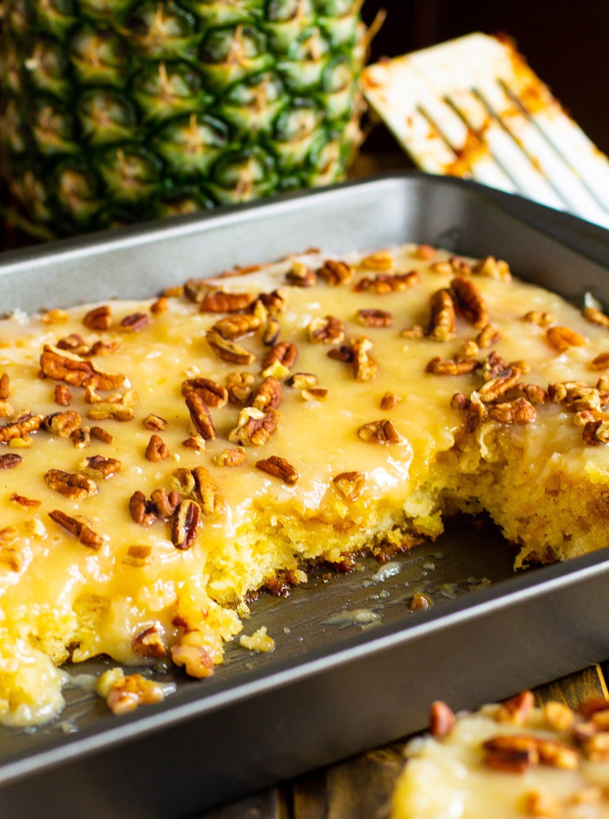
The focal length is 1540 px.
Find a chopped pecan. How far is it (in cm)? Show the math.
Location: (76, 370)
Endpoints: (40, 358), (121, 386)
Apparent size = √((121 - 40)² + (386 - 358)²) = 86 px
True size ≈ 2.7 cm
Depth = focal length × true size / apparent size = 1540 × 2.7 / 86 = 48.3 cm
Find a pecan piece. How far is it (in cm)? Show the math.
Location: (77, 529)
Endpoints: (49, 512), (101, 545)
Apparent size = √((101 - 49)² + (545 - 512)²) = 62 px
True size ≈ 1.7 cm
Depth = focal length × true size / apparent size = 1540 × 1.7 / 62 = 42.2 cm
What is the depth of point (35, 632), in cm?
42.9
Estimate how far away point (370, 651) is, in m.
0.38
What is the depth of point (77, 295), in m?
0.55
